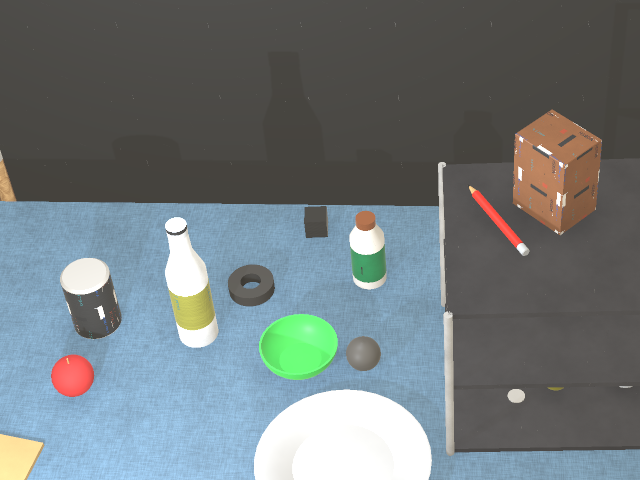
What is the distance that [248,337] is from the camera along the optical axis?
81.24 inches

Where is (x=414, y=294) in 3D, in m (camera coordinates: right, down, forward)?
(0.145, 0.084, 2.099)

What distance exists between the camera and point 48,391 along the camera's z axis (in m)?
2.02

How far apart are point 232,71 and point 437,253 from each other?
46.5 centimetres

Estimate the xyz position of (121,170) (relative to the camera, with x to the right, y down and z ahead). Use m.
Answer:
(-0.358, -0.125, 2.468)

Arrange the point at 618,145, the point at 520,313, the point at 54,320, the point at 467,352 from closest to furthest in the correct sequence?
the point at 520,313 → the point at 467,352 → the point at 54,320 → the point at 618,145

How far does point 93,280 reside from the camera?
201.9 centimetres

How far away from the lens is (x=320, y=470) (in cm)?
187.9

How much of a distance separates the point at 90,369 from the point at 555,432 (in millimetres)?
671

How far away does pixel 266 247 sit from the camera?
2.19 meters

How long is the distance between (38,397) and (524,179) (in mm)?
786

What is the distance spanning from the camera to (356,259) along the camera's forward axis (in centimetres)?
207.6

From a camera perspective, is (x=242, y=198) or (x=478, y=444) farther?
(x=242, y=198)

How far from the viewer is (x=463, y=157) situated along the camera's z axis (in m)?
2.37

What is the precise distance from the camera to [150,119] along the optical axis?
7.787 feet

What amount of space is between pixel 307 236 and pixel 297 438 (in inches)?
15.80
